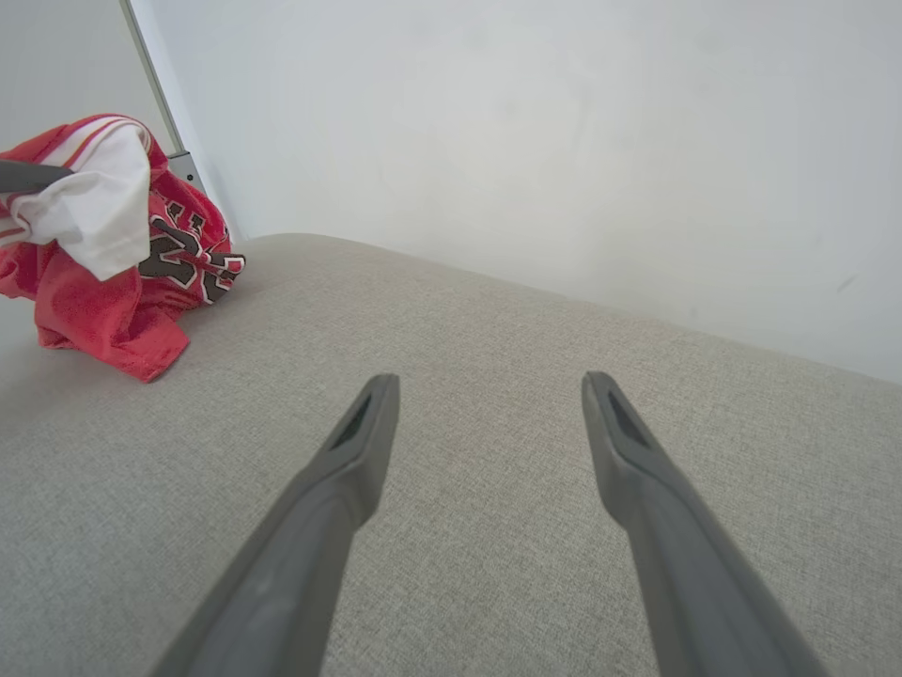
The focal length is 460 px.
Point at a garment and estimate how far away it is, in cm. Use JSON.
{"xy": [112, 243], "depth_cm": 27.5}
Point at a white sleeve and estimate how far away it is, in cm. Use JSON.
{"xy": [86, 212], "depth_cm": 26.9}
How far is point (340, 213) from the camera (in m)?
0.726
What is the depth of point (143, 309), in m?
0.321
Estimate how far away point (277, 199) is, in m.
0.808
